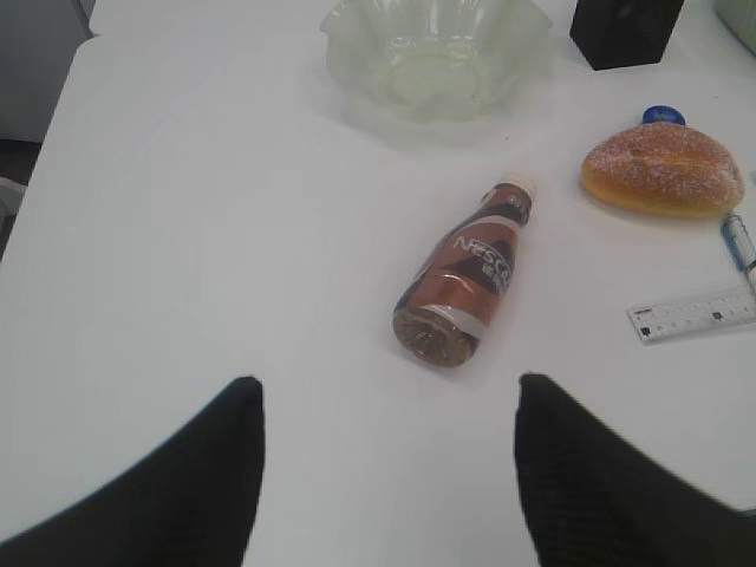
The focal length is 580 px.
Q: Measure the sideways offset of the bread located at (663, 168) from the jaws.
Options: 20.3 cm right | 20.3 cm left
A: 20.3 cm right
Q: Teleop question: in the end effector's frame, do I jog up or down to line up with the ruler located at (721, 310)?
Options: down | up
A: down
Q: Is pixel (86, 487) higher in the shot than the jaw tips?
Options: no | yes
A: no
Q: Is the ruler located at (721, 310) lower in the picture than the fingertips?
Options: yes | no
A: no
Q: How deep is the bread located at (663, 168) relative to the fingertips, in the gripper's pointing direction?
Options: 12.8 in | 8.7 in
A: 12.8 in
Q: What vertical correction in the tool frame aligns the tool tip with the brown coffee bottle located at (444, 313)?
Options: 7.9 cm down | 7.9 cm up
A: 7.9 cm down
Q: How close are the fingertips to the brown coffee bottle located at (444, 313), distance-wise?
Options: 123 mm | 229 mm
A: 229 mm
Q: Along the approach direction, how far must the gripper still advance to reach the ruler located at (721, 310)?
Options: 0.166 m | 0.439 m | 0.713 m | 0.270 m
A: 0.270 m
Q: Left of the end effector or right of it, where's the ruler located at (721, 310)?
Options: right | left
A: right
